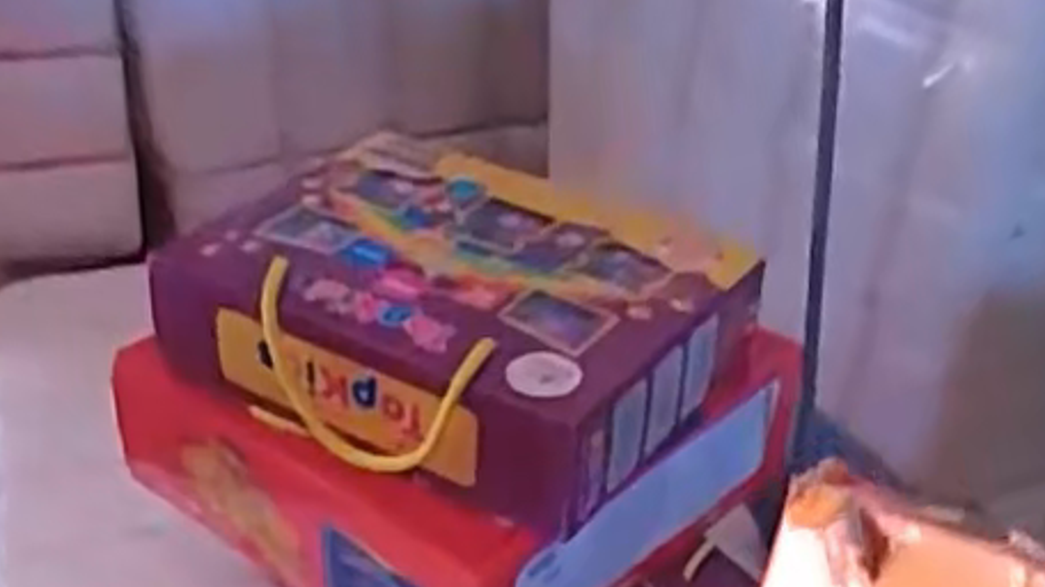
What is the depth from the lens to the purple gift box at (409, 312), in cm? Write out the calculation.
Opposite edges: (184, 235), (670, 444)
Actual size across the line of sight: about 27.2 cm
Apparent size = sqrt((670 - 184)^2 + (444 - 235)^2) = 529 px
Focal length: about 1360 px
Depth = focal length * actual size / apparent size = 1360 * 27.2 / 529 = 69.9 cm
